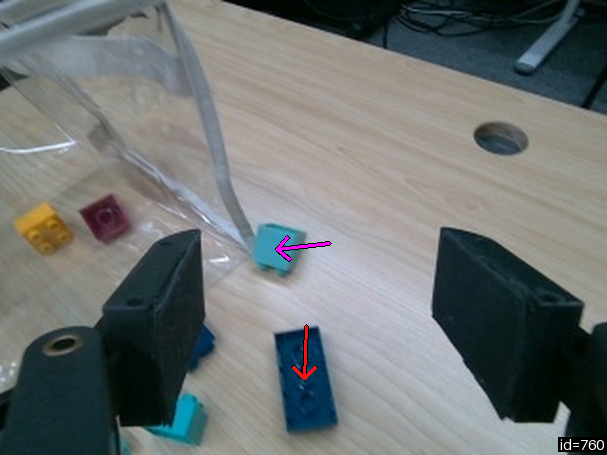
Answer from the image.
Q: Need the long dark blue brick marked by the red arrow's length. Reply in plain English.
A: I'd say 2.4 in.
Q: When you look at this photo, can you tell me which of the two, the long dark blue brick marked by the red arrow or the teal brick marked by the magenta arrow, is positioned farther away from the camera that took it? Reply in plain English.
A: The teal brick, by depth.
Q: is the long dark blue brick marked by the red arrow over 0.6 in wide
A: yes
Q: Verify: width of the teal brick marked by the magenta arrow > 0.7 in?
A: yes
